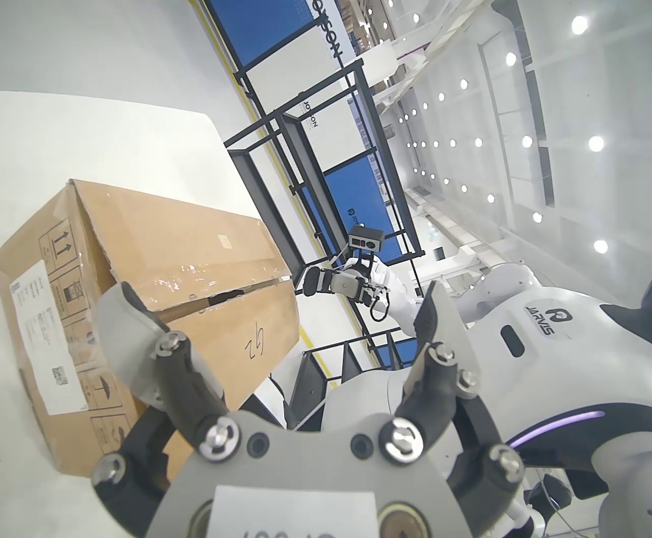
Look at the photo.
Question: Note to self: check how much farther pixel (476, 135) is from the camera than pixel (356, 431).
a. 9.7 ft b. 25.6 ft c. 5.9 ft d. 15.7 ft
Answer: d

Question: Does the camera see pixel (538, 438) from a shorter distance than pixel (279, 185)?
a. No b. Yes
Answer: b

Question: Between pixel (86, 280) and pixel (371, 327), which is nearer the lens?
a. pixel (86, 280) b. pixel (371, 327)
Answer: a

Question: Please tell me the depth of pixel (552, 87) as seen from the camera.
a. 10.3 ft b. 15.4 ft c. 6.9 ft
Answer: a

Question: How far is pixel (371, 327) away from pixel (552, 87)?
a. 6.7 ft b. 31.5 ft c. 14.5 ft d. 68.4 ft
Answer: c

